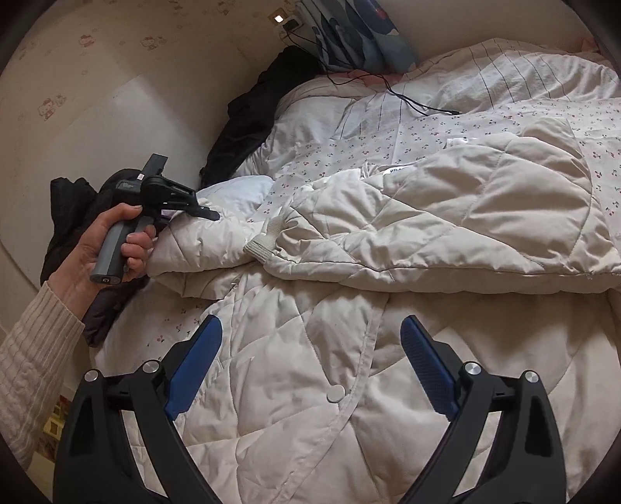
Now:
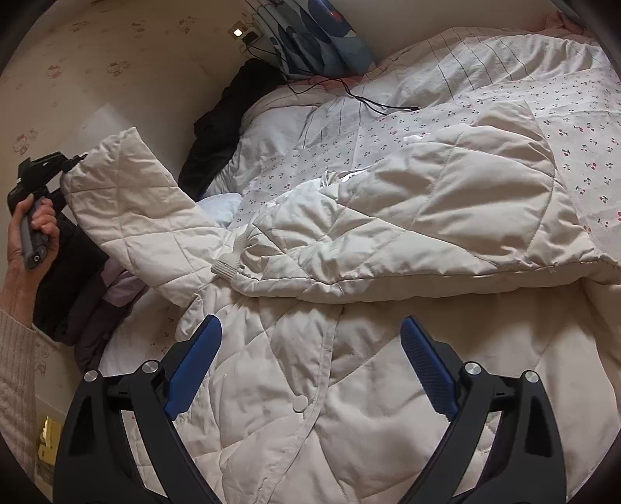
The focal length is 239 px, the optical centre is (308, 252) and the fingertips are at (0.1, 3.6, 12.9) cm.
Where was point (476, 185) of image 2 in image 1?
[525, 191]
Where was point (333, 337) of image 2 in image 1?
[379, 325]
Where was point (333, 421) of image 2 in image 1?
[372, 412]
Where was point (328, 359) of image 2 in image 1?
[371, 348]
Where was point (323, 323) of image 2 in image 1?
[368, 310]
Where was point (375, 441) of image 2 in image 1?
[419, 434]
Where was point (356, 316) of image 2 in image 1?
[404, 305]
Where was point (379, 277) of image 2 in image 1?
[434, 268]
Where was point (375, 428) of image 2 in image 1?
[420, 421]
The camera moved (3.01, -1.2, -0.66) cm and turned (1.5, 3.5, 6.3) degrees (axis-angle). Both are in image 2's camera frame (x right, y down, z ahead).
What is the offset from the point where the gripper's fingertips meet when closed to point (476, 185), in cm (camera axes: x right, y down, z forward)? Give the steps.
Same point in image 1: (525, 191)
Lens distortion: too large to triangulate
Estimated depth ≈ 14.1 cm
Right of the camera ≈ 12.5 cm
Down from the camera ≈ -5.0 cm
Offset = (right, down, depth) - fingertips = (12.5, -5.0, 14.1) - (0.1, 3.6, 12.9) = (12.4, -8.6, 1.2) cm
If I closed now, would that point be between the fingertips? no
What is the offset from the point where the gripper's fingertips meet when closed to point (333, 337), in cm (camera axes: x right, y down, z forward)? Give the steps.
Same point in image 1: (379, 325)
Lens distortion: too large to triangulate
Estimated depth ≈ 18.2 cm
Right of the camera ≈ 2.0 cm
Down from the camera ≈ 6.8 cm
Offset = (right, down, depth) - fingertips = (2.0, 6.8, 18.2) - (0.1, 3.6, 12.9) = (1.9, 3.2, 5.3) cm
If I closed now, would that point be between the fingertips? no
